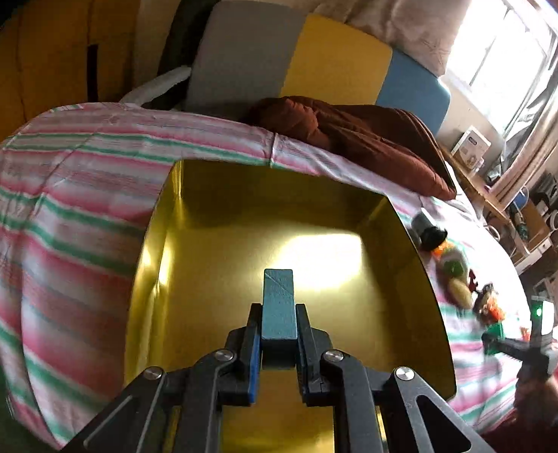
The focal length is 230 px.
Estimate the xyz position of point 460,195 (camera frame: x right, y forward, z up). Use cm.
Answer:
(62.6, 62.2, 12.4)

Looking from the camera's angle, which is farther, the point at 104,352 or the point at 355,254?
the point at 355,254

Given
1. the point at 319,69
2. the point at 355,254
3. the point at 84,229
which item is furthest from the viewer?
the point at 319,69

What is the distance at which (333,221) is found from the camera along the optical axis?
12.49 inches

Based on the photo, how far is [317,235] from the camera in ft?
0.95

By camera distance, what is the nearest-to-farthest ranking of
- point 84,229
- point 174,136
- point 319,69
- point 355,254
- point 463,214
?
point 84,229, point 355,254, point 174,136, point 463,214, point 319,69

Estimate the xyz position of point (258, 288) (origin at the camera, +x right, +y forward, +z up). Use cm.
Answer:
(-2.0, 22.0, -6.1)

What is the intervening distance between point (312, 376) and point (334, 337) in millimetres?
160

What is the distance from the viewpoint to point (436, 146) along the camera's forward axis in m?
0.52

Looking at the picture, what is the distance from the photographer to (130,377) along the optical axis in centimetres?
10.2

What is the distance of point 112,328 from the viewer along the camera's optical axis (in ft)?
0.50

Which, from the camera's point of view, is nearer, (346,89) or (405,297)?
(405,297)

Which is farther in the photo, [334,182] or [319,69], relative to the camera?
[319,69]

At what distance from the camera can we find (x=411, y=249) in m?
0.25

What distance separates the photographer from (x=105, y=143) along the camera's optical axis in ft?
1.00

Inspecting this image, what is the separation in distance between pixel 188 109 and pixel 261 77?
0.34m

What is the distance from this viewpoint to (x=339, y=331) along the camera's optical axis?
21.2 cm

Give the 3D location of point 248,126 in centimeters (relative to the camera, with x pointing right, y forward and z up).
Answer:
(-6.0, 43.5, 20.3)

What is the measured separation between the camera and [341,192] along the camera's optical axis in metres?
0.30

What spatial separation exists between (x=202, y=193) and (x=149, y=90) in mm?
542

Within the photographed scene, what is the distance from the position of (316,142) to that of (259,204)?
23.7cm

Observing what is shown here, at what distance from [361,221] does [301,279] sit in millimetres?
149

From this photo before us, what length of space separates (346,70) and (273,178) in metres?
0.79
